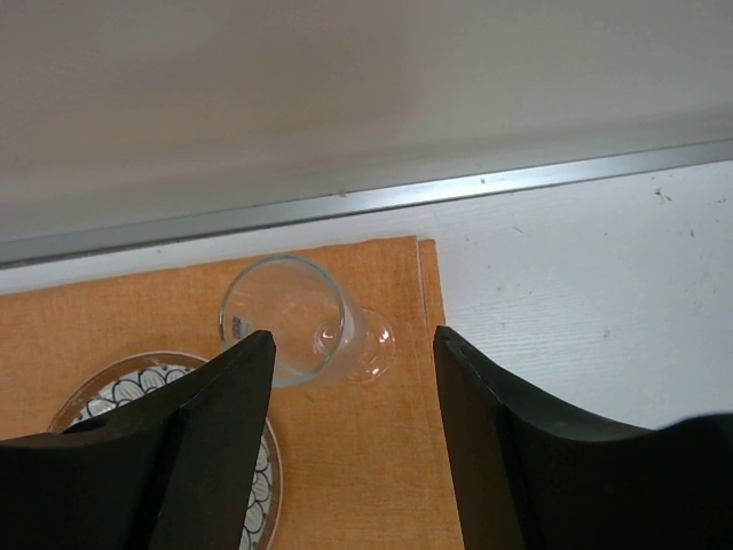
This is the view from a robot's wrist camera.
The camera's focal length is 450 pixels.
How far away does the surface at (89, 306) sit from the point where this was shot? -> 407 millimetres
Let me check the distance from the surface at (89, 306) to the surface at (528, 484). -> 442 millimetres
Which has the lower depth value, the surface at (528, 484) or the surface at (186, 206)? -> The surface at (528, 484)
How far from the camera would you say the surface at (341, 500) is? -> 360 millimetres
